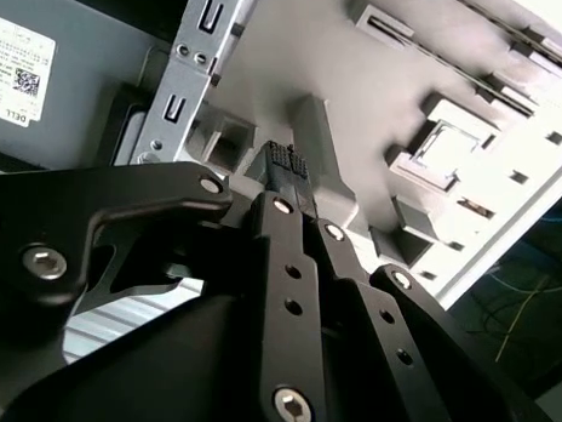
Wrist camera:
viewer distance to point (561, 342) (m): 1.701
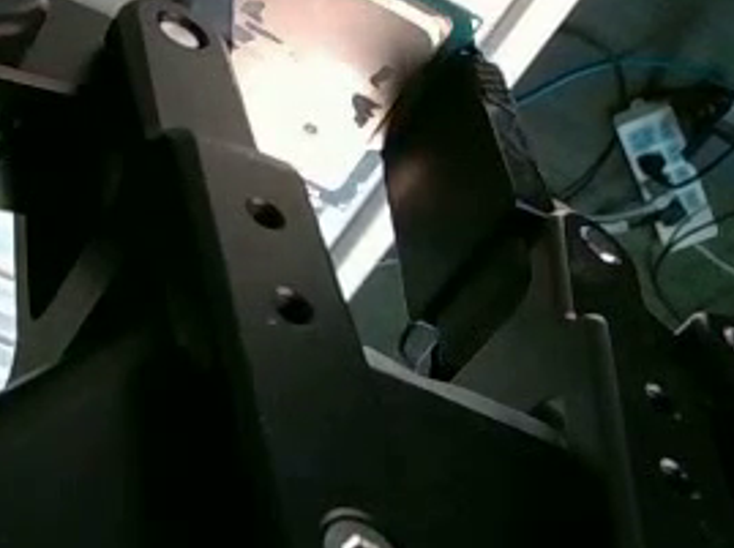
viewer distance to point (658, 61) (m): 1.373
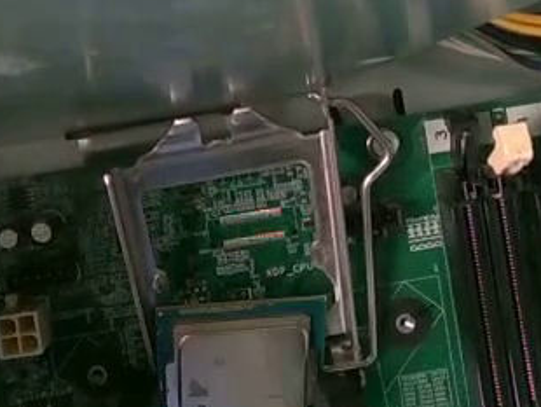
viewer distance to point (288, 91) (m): 0.132
